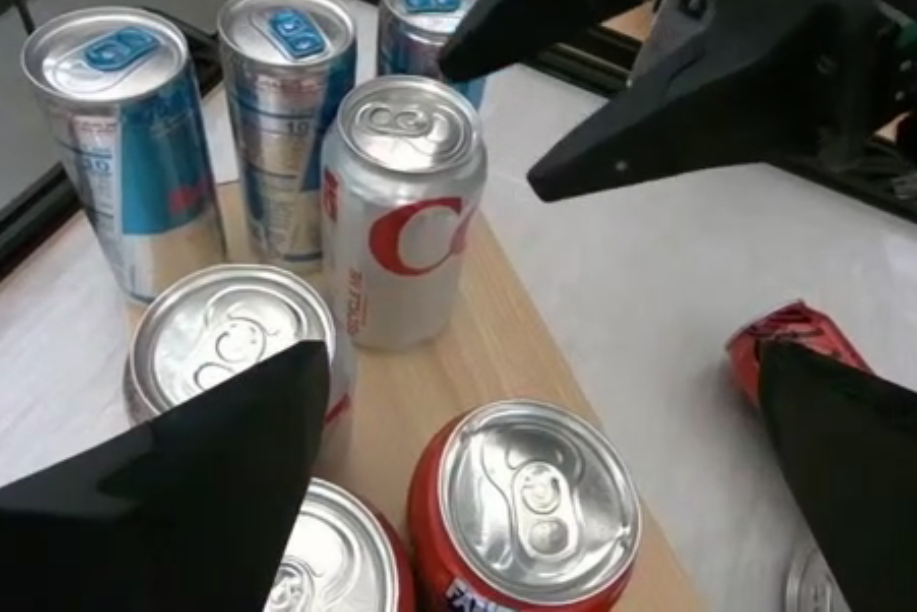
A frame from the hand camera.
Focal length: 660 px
The distance separating the red can @ (793, 324) from the fingertips is 29.7 cm.
The camera is separated from the red canned beverage @ (523, 499) by 17.0 cm.
